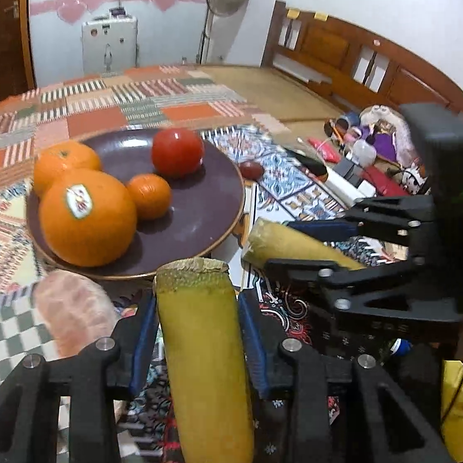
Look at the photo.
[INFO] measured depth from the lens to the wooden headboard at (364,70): 90.1 centimeters
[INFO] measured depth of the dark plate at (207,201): 22.2 centimeters
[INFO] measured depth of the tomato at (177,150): 21.6 centimeters
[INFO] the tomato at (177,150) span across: 4.8 centimeters
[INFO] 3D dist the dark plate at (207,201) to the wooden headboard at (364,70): 133.9 centimeters
